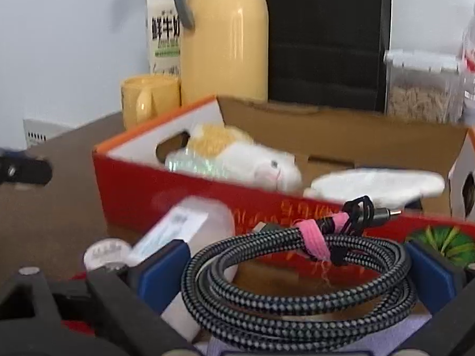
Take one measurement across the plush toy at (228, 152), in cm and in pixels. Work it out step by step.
True size ≈ 11.3 cm
Edge pixels: (189, 140), (300, 174)
Apparent size = √((300 - 189)² + (174 - 140)²) = 116 px
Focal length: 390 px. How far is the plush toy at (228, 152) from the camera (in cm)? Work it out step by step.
Depth = focal length · true size / apparent size = 390 · 11.3 / 116 = 38.0 cm
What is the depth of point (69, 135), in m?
0.58
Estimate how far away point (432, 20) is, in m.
0.67
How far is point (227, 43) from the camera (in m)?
0.55
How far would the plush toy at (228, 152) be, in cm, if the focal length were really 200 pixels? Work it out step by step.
Depth = focal length · true size / apparent size = 200 · 11.3 / 116 = 19.5 cm
